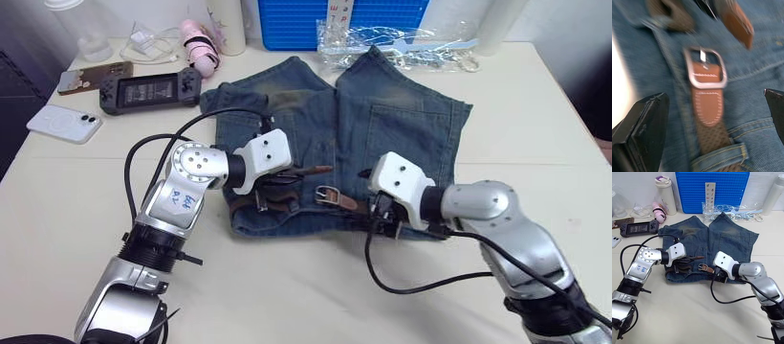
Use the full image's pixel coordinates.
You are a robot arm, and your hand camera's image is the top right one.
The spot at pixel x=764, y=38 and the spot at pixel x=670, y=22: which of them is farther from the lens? It's the spot at pixel x=764, y=38.
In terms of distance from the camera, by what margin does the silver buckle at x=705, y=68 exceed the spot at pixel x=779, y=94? My estimate is 48mm.
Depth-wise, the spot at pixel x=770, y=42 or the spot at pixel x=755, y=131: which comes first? The spot at pixel x=755, y=131, by the look of it.
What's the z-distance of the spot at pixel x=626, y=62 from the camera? Looks like 125mm.
